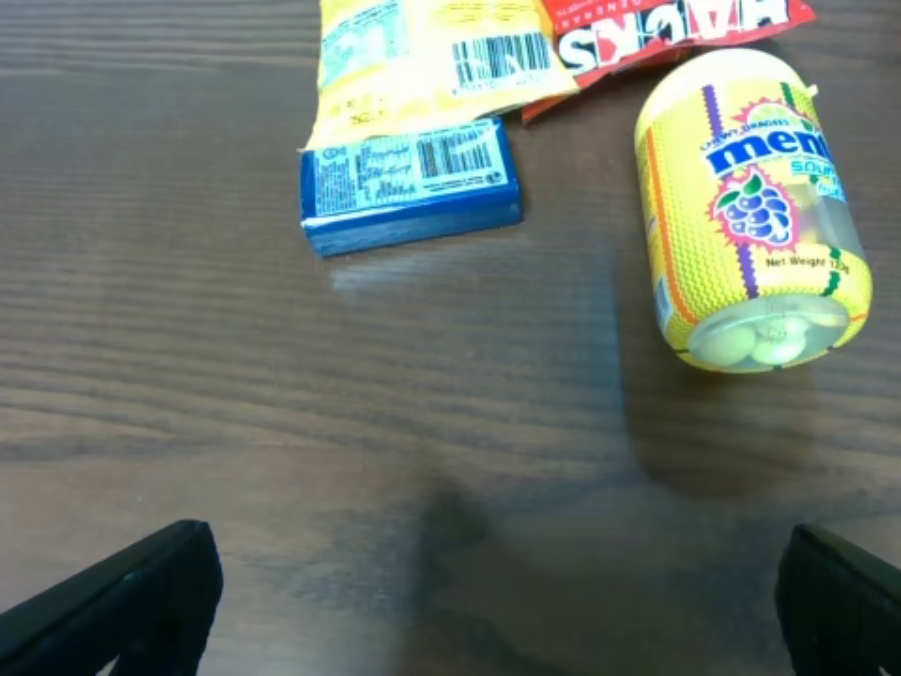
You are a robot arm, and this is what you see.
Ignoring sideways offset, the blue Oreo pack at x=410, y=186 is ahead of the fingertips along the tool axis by 0.145 m.
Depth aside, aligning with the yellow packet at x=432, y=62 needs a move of 0.023 m left and 0.065 m up.
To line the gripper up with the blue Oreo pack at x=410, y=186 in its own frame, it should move 0.029 m left and 0.026 m up.
